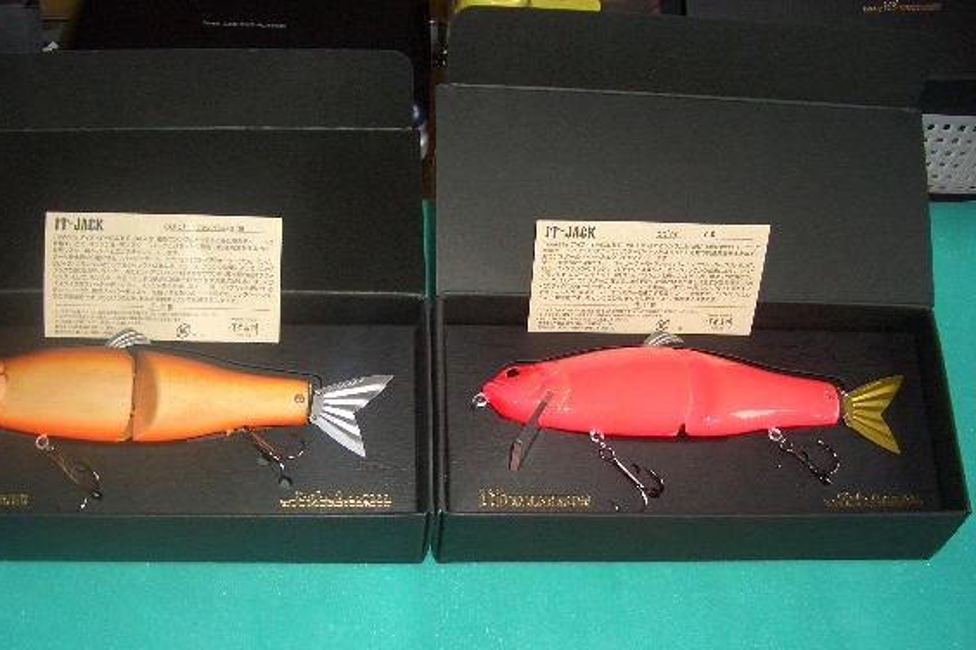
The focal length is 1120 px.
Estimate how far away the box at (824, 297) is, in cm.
50.9
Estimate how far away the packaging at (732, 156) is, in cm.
50.9
